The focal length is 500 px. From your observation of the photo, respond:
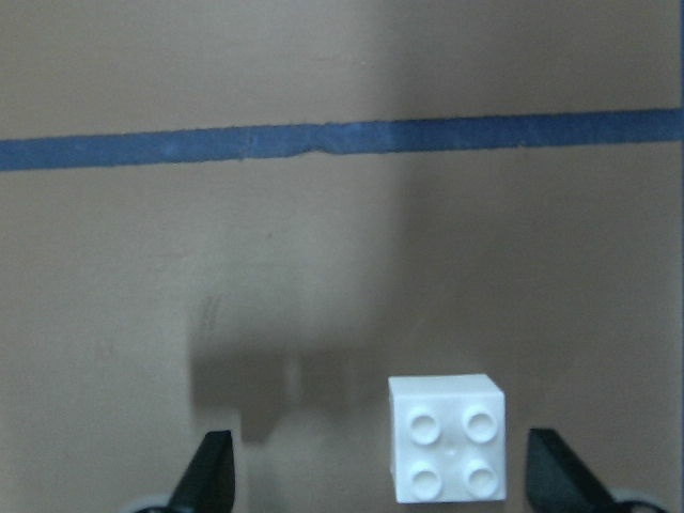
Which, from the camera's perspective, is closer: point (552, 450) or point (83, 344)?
point (552, 450)

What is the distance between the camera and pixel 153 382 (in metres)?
0.17

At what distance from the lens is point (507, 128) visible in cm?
16.1

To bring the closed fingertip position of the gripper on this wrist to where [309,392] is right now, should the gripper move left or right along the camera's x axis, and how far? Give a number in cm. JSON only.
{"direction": "left", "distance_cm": 2.4}

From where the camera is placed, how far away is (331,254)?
0.542 feet

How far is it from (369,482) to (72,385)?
0.11 meters

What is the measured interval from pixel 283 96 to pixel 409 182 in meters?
0.05

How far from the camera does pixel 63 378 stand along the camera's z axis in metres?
0.17

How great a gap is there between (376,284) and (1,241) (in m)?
0.13

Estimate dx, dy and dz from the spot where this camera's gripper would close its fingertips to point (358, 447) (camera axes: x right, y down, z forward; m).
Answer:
(-0.008, 0.007, 0.009)

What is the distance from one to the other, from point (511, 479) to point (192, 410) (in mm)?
112

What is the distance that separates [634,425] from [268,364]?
126 millimetres

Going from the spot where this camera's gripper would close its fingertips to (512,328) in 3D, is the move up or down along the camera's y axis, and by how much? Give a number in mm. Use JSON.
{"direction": "up", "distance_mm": 34}

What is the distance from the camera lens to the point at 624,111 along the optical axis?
0.527ft

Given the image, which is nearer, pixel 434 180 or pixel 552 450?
pixel 552 450

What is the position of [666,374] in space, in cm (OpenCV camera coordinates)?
(10.8, 3.9, 16.6)

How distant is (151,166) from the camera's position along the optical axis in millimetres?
163

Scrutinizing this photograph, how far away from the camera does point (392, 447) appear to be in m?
0.16

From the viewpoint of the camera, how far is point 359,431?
0.556 ft

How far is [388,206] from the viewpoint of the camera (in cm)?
16.4

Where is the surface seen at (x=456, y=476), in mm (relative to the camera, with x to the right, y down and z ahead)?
(34, 66, 150)

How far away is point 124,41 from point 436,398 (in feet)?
0.49

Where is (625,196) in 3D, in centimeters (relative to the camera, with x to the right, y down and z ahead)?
(9.2, -2.0, 16.2)

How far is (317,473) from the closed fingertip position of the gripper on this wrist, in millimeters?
29
